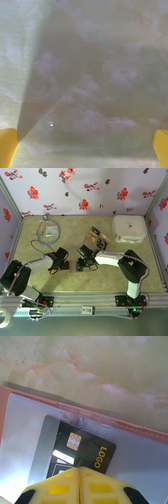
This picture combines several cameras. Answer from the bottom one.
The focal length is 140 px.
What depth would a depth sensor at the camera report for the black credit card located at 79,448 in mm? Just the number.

97

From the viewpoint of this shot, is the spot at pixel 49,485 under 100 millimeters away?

Yep

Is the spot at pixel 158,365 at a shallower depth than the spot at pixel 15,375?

Yep

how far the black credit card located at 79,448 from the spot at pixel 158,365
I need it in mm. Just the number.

73

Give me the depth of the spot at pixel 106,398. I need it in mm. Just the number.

96

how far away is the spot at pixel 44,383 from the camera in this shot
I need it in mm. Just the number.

107

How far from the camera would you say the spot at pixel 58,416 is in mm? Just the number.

97

